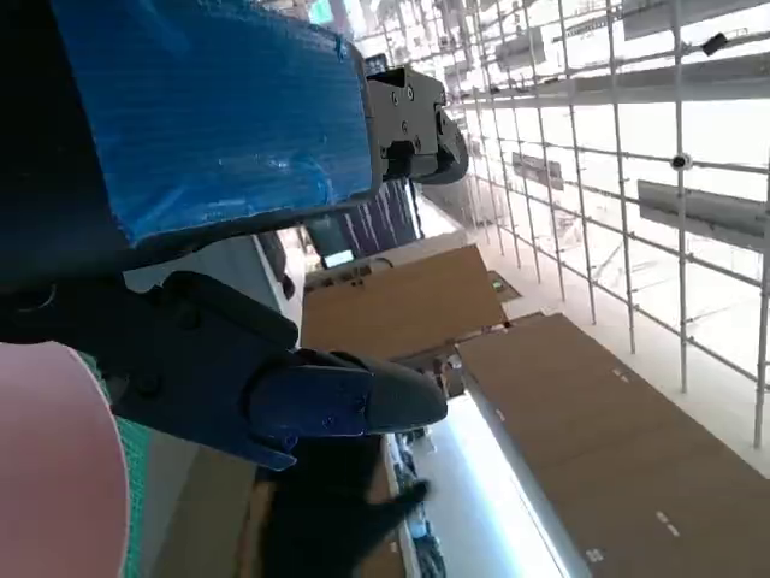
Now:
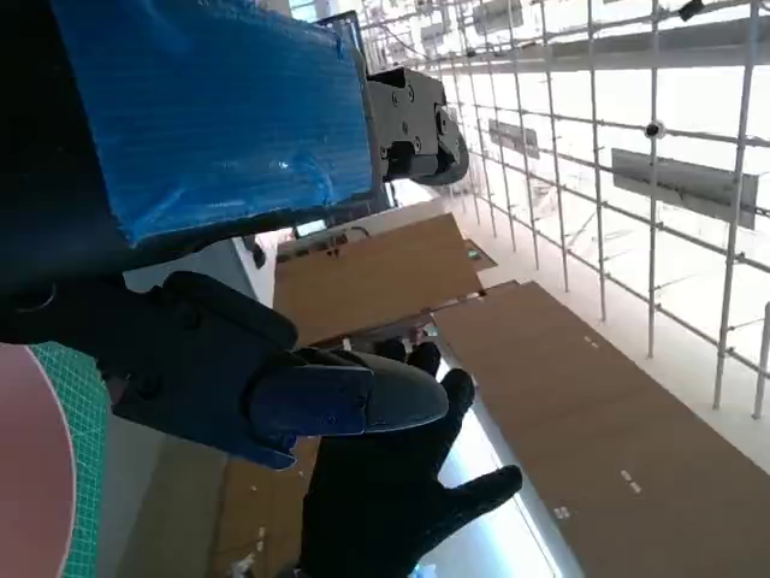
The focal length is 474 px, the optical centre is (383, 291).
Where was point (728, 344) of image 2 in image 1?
[767, 380]
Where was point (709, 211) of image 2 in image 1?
[741, 242]
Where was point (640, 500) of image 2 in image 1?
[679, 544]
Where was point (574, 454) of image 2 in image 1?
[606, 492]
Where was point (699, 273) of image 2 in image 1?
[733, 306]
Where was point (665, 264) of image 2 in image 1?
[697, 296]
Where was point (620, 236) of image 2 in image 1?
[648, 268]
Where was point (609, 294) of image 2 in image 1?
[638, 326]
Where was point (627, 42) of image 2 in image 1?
[650, 77]
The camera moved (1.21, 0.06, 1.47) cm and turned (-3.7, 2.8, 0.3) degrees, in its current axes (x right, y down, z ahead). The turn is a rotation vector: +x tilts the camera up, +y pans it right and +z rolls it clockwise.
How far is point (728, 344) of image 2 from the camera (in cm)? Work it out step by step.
Same point in image 1: (767, 380)
Lens distortion: small
Without the rotation = (767, 380) rotated by (3.7, -2.8, -0.3) degrees = (727, 344)
Disparity in x = 727 - 728 = -1 px, too small to triangulate
Estimated depth: about 280.1 cm
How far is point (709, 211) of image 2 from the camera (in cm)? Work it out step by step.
Same point in image 1: (741, 242)
Lens distortion: small
Without the rotation = (741, 242) rotated by (3.7, -2.8, -0.3) degrees = (708, 211)
Disparity in x = 708 - 709 = -1 px, too small to triangulate
Estimated depth: about 270.4 cm
